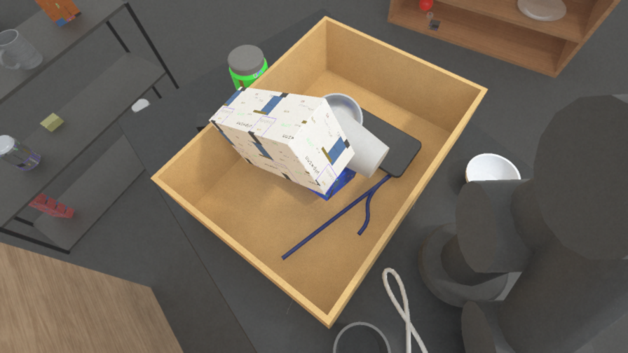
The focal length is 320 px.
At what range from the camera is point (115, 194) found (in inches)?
55.71

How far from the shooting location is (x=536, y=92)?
156.6 cm

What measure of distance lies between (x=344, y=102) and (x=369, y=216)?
0.646ft

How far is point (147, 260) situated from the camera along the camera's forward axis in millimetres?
1282

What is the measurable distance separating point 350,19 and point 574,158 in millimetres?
1930

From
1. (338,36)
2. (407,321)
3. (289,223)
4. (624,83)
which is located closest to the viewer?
(407,321)

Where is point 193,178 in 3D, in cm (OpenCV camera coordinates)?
(-18.8, 0.4, 50.3)

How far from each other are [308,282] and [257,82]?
1.040 ft

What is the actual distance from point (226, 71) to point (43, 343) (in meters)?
0.64

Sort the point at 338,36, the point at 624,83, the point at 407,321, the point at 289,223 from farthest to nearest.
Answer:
the point at 624,83, the point at 338,36, the point at 289,223, the point at 407,321

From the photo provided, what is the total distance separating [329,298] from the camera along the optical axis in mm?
464

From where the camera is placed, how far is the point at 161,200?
1402 mm

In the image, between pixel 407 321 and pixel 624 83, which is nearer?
pixel 407 321

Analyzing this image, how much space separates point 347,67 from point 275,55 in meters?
0.17

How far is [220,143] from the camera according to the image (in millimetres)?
511

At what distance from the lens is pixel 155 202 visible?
4.593 feet

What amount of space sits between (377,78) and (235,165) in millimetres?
307

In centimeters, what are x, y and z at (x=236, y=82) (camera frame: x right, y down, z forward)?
(-12.8, -15.5, 53.0)

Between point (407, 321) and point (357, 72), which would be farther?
point (357, 72)

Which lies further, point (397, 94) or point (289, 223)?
point (397, 94)

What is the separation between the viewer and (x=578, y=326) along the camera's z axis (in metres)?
0.25

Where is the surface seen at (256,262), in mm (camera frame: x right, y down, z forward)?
(-67, 101, 376)

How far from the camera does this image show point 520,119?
4.916 feet
